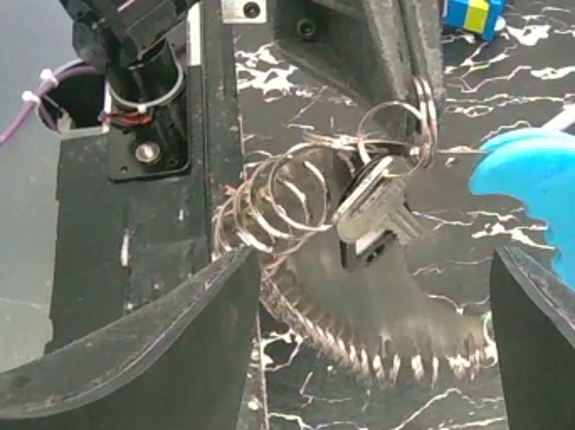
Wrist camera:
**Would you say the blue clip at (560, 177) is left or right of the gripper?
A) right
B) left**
A

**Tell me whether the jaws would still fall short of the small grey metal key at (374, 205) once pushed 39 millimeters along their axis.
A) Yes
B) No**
B

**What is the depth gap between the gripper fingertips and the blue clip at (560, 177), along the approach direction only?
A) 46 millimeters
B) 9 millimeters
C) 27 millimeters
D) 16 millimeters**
C

